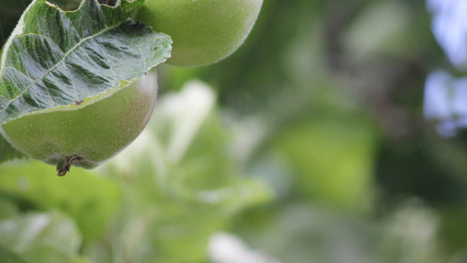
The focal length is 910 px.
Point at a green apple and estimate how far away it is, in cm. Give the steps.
Position in the image: (84, 126)
Edge pixels: (9, 142), (152, 110)
Size in the image = sqrt((152 - 9)**2 + (142 - 110)**2) = 147 px
True size ~ 5.1 cm
Distance from the camera = focal length * true size / size in the image = 910 * 5.1 / 147 = 31.6 cm
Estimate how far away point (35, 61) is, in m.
0.298
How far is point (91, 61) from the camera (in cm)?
30.8
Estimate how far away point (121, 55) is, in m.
0.315
